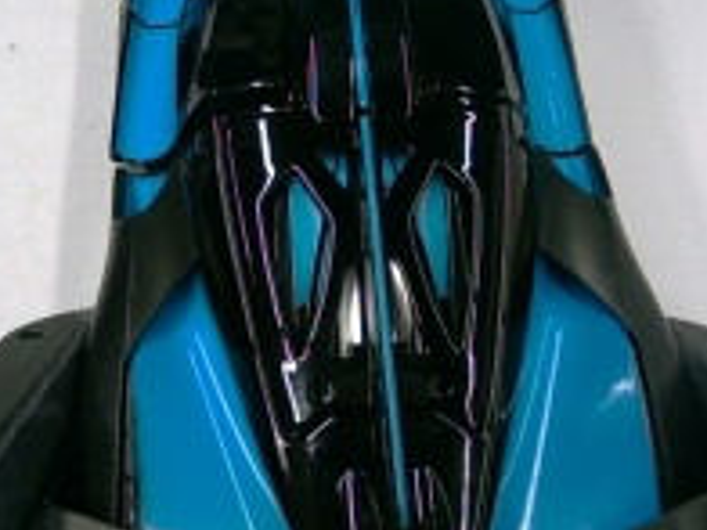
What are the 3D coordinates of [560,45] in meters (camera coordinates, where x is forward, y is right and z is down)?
(0.096, 0.024, -0.026)

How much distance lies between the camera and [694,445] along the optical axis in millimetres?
78

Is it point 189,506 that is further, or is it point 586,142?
point 586,142

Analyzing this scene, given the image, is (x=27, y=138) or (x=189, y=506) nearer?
(x=189, y=506)

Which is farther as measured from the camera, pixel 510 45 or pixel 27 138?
pixel 27 138

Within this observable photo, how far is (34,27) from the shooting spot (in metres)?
0.143

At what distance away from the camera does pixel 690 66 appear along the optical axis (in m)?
0.147

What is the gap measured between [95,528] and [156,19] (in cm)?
6.1

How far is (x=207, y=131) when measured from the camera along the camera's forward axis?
0.270 feet

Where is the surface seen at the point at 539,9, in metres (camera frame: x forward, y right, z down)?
(0.098, 0.022, -0.031)

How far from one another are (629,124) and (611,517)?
0.087 metres

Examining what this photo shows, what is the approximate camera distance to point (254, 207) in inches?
3.05

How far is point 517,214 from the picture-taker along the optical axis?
81 millimetres

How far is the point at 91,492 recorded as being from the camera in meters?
0.071

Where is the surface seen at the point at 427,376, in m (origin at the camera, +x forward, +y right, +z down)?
(0.072, 0.007, 0.010)

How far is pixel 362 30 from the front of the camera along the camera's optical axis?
0.085 meters

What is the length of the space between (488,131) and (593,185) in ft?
0.044

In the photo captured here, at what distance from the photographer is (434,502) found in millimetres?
68

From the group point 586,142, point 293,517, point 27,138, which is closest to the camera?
point 293,517

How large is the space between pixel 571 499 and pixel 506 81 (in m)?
0.044

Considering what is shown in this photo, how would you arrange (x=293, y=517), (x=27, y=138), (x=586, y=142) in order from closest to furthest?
(x=293, y=517) → (x=586, y=142) → (x=27, y=138)
